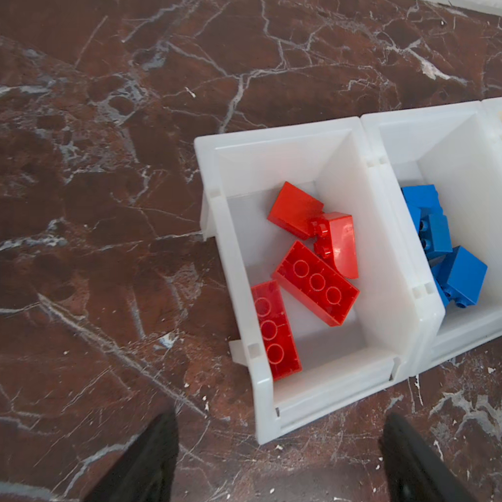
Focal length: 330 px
Query: For alignment with the bins seen at (364, 125), how should the TCP move sideways and vertically in the tool frame in metres?
Result: Right by 0.064 meters, up by 0.051 meters
Query: Along the direction of approach, how far does the bins seen at (364, 125) lie ahead of the tips in metres?
Result: 0.189 meters
